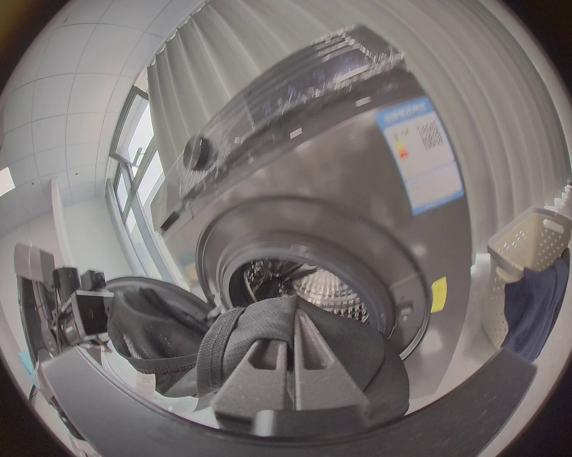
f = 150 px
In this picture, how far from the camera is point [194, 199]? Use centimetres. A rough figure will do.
24 cm

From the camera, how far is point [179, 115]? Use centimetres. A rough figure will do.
79 cm

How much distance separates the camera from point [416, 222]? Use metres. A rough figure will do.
0.13 m

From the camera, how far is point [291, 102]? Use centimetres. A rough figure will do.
13 cm

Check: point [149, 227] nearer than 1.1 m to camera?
no

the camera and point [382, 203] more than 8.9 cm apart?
yes

